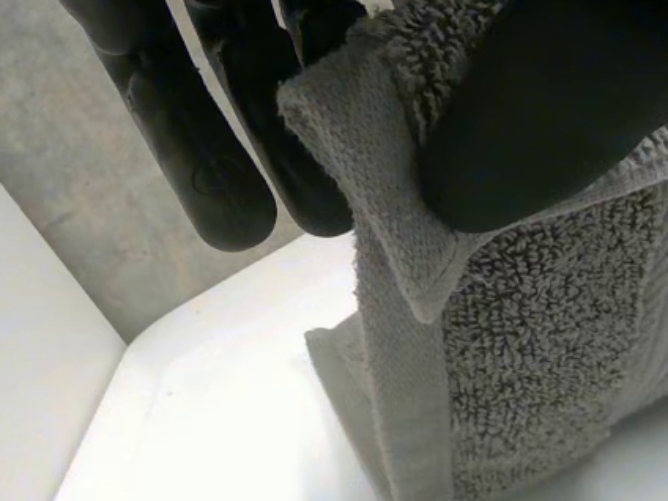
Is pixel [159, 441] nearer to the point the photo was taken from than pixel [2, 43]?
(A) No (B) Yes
(B) Yes
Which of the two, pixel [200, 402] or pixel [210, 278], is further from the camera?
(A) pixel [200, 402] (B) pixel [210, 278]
(B) pixel [210, 278]
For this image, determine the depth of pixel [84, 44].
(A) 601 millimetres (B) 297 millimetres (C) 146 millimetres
(A) 601 millimetres
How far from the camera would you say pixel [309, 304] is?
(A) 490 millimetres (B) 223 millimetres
(A) 490 millimetres
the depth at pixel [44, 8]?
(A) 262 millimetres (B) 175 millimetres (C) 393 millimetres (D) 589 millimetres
(D) 589 millimetres
